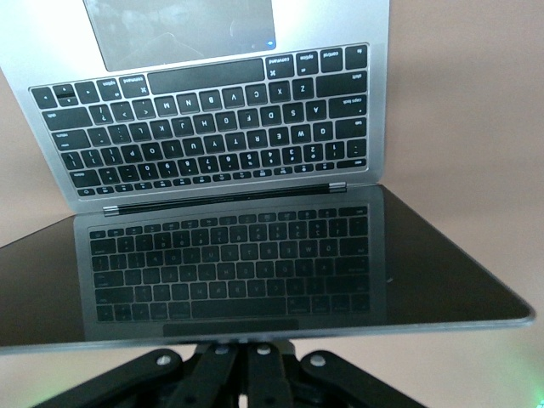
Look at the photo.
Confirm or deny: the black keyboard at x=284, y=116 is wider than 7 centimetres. yep
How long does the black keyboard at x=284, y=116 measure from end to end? I'd guess 27.0 centimetres.
